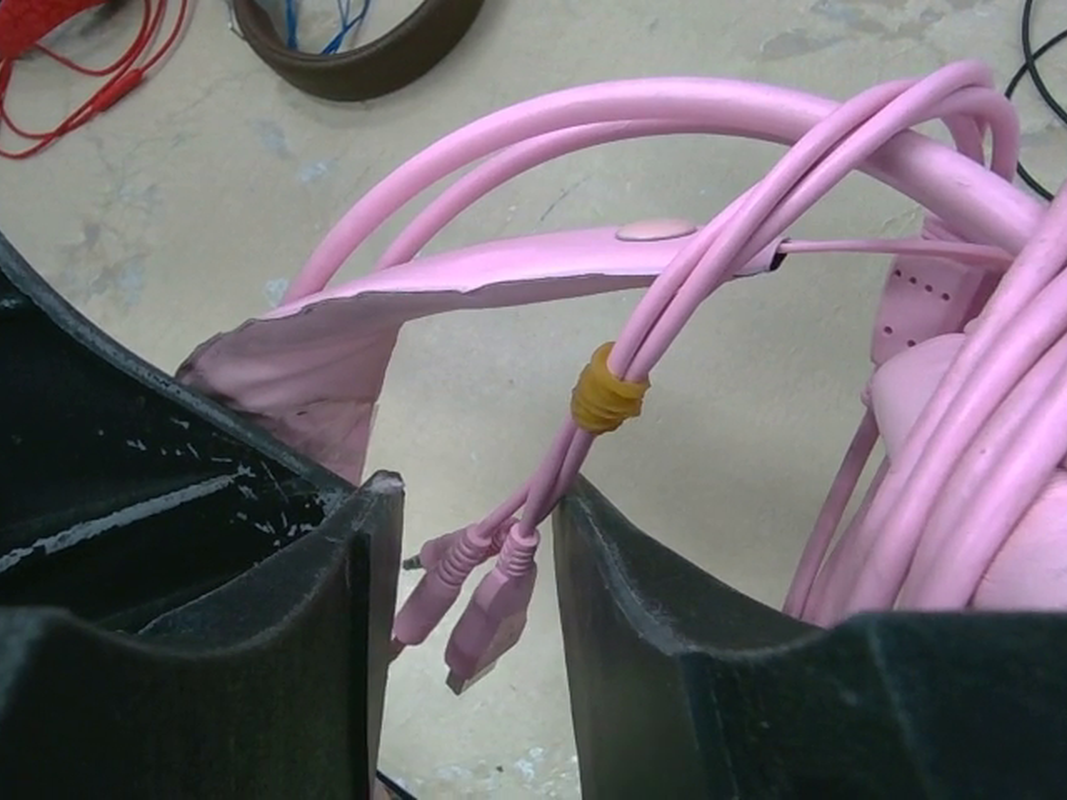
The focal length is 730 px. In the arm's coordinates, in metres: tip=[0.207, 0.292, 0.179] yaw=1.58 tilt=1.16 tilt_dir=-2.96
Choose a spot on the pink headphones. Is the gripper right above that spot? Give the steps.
Pink headphones: at (1019, 509)
Going straight down, the gripper lands at: (634, 534)
Offset right in the image ≈ 0.087 m
Offset up in the image ≈ -0.011 m (as if seen from straight overhead; perspective puts the point's pixel above the landing spot)
Image right, in the arm's axes = (cos(yaw), sin(yaw)) = (cos(1.58), sin(1.58)) = (-0.009, 1.000)
Image up, in the arm's axes = (-sin(yaw), cos(yaw)) = (-1.000, -0.009)
Move = offset right · image right + offset up · image up = 0.087 · (-0.009, 1.000) + (-0.011) · (-1.000, -0.009) = (0.010, 0.087) m
New position = tip + move = (0.207, 0.292) + (0.010, 0.087) = (0.217, 0.379) m
Length of the move = √(0.010² + 0.087²) = 0.088 m
Lined up (within 0.02 m)? 0.088 ≥ 0.02, so no
